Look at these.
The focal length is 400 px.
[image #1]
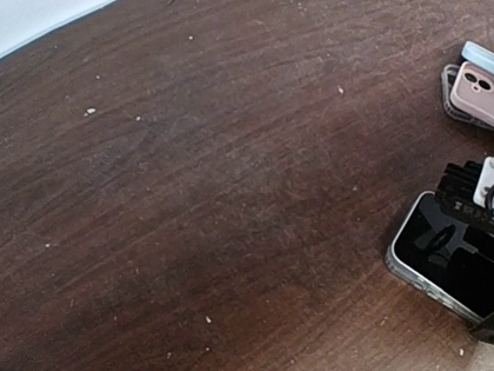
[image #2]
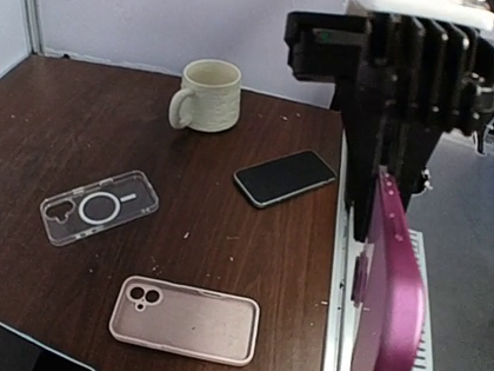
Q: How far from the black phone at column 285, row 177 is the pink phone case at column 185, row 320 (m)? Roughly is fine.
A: 0.26
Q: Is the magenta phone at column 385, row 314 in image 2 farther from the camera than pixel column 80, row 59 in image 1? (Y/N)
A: N
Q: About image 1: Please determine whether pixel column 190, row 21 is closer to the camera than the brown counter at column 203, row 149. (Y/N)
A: N
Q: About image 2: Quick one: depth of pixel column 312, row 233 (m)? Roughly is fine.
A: 0.51
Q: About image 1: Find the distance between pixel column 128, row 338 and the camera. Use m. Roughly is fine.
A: 0.27
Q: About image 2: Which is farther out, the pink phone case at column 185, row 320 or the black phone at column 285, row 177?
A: black phone
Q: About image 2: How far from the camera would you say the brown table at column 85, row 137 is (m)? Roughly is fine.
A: 0.60
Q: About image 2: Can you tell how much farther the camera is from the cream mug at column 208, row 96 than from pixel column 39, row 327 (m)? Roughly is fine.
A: 0.22
